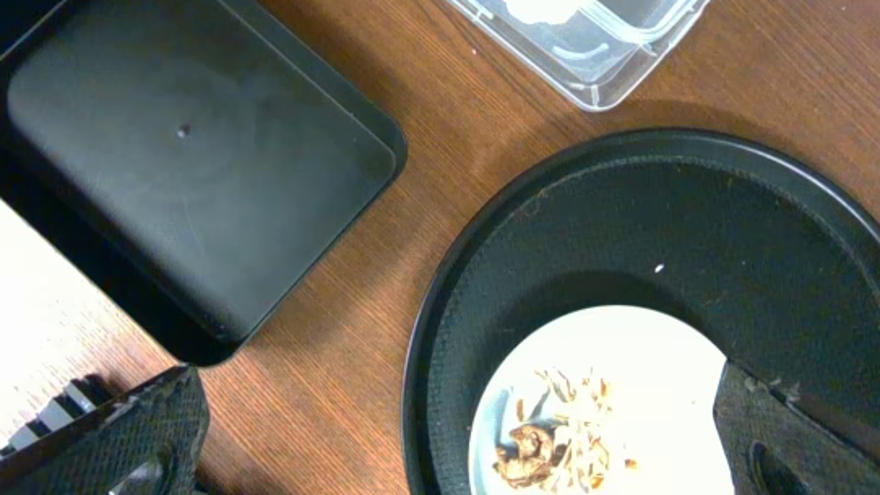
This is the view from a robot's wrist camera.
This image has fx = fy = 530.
<question>if the hand moves 260 millimeters straight ahead, does it still fall short of the pale plate at x=647, y=351
(Y/N)</question>
<answer>N</answer>
<question>State the lateral offset of the pale plate at x=647, y=351 with respect to the gripper tips.</question>
<answer>right 120 millimeters</answer>
